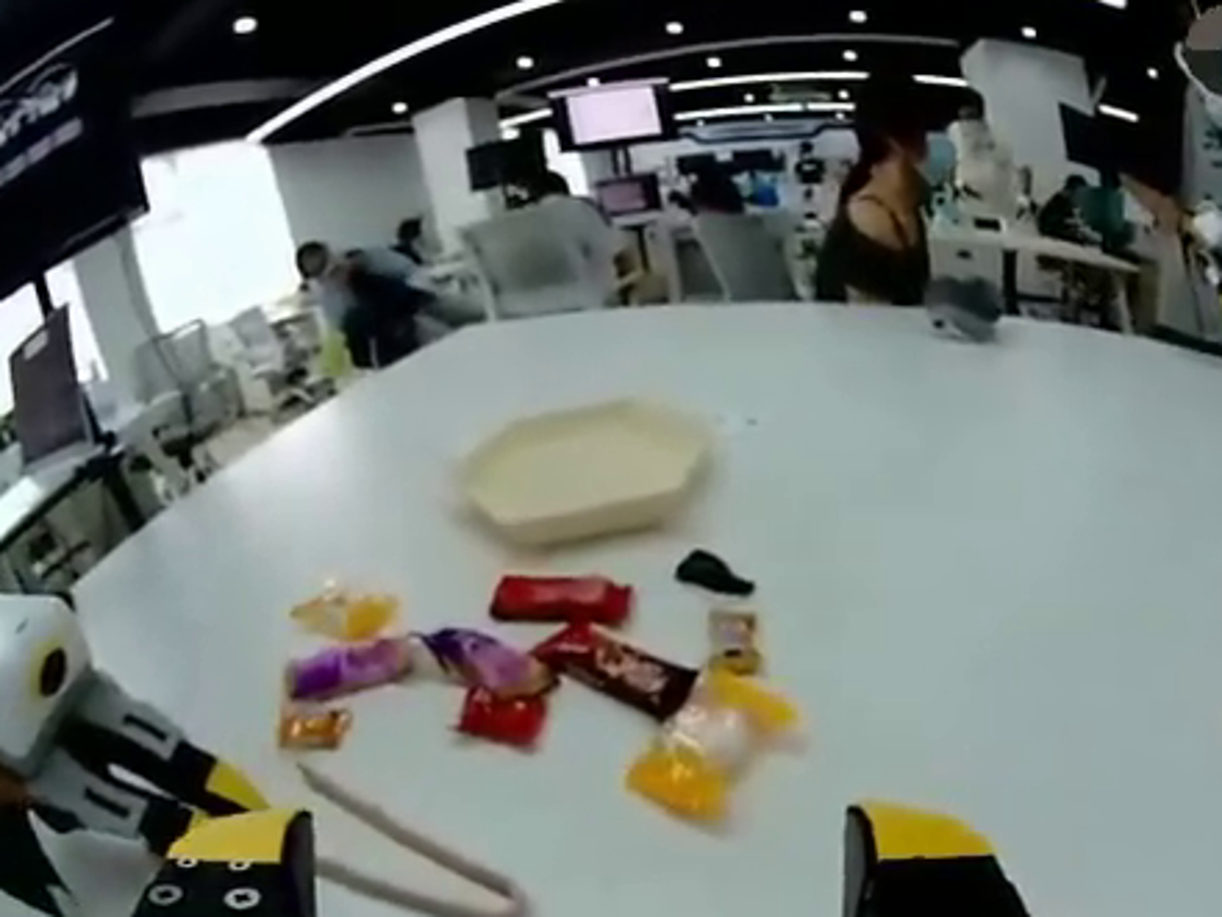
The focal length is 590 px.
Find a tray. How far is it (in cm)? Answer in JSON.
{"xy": [609, 465], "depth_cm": 49.3}
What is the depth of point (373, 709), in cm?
30.5
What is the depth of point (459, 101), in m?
4.656
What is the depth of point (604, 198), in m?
2.590
